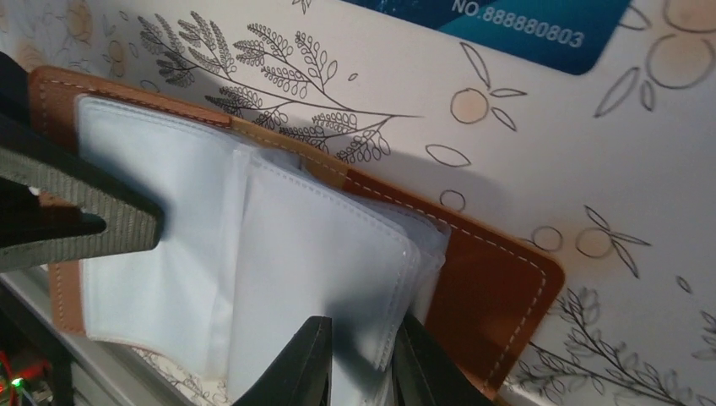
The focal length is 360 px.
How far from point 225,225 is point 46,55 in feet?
0.457

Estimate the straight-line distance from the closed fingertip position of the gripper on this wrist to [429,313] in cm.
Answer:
1.8

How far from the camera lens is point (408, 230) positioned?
0.082 m

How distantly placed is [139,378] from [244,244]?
16.9 centimetres

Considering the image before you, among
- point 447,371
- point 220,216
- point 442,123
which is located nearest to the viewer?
point 447,371

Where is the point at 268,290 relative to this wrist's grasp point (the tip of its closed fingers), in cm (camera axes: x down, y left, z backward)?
(-1.0, 2.8, -0.9)

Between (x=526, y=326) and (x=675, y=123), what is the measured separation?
0.052 meters

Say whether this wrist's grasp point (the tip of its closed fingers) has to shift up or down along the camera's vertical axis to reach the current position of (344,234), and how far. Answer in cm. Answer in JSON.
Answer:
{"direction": "up", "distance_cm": 2.7}

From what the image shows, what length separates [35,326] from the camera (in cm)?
24.8

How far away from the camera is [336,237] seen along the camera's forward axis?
0.289 feet

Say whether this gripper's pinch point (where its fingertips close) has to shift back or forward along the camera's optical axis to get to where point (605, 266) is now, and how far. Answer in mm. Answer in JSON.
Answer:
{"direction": "back", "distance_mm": 19}

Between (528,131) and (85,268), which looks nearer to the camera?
(528,131)

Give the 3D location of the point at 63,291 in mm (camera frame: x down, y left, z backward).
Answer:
(32, 110, -133)

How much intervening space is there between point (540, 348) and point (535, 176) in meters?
0.042

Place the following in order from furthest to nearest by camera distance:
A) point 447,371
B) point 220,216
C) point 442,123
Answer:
point 220,216 → point 442,123 → point 447,371

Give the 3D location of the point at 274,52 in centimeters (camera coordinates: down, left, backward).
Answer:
(-4.4, 2.5, -10.5)

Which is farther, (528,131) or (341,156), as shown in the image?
(341,156)

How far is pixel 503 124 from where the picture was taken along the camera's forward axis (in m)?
0.080

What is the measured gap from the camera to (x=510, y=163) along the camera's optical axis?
3.19 inches

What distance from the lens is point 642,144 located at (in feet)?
0.225

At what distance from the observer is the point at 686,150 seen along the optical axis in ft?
0.216

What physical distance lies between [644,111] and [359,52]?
0.206 ft

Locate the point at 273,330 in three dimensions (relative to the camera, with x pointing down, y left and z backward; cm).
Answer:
(3.6, 2.5, -10.6)

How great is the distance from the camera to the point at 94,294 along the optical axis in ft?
0.434

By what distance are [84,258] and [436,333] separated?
114 millimetres

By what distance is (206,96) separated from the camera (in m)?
0.122
